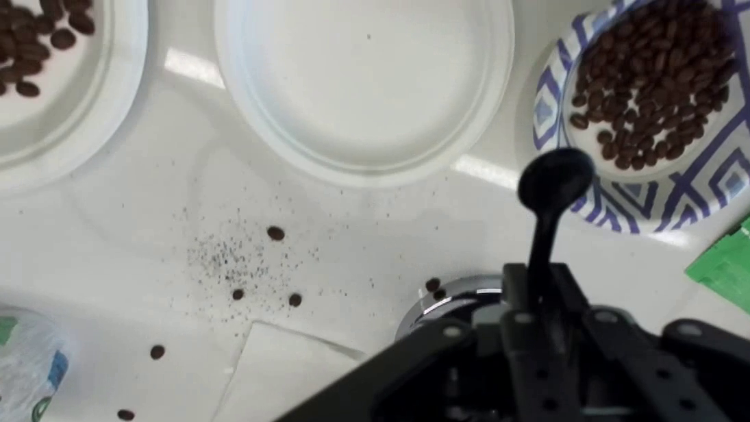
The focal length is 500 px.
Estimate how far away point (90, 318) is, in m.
0.326
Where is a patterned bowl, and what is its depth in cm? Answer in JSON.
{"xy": [651, 82], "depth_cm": 29.0}
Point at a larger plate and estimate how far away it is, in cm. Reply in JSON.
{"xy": [28, 47], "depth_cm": 24.5}
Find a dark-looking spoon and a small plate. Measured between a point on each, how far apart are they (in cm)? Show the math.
Dark-looking spoon: at (556, 180), depth ~ 14.2 cm
Small plate: at (370, 82), depth ~ 27.5 cm
Offset in the image plane ~ 10.1 cm
Depth offset = 27.5 - 14.2 = 13.3 cm
Distance = sqrt(offset in the image plane**2 + depth offset**2) = sqrt(10.1**2 + 13.3**2) = 16.7 cm
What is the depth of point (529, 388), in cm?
9.3
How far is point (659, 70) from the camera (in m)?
0.283
